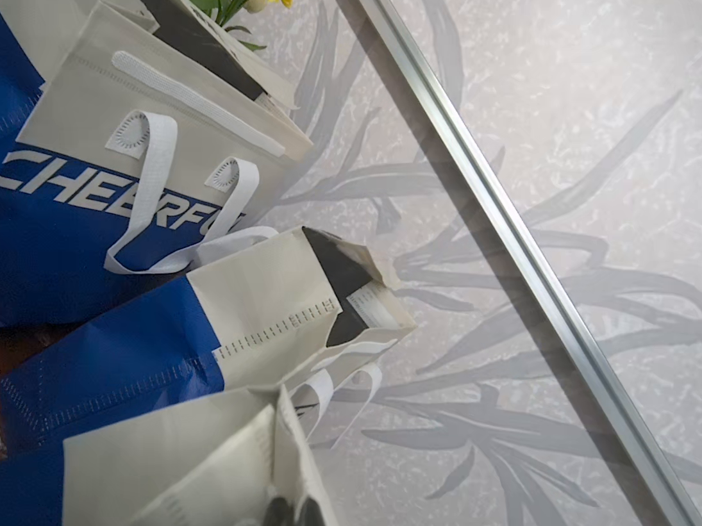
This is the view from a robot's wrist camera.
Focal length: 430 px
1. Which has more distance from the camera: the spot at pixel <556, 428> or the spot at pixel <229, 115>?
The spot at pixel <556, 428>.
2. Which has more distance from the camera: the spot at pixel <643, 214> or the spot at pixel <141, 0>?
The spot at pixel <643, 214>.
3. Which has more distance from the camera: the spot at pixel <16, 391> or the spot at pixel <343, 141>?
The spot at pixel <343, 141>.
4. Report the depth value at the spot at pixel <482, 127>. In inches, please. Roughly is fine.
22 in.
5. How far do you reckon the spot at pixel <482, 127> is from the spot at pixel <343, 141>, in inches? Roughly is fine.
7 in.
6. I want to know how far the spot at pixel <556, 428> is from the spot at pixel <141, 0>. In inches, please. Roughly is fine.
24 in.
